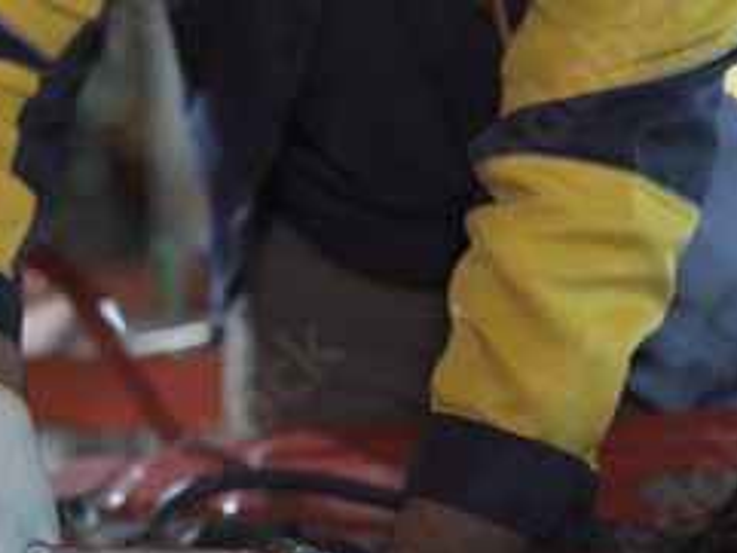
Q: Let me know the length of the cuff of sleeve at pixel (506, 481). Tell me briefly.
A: Measured end to end, the cuff of sleeve at pixel (506, 481) is approximately 11 cm.
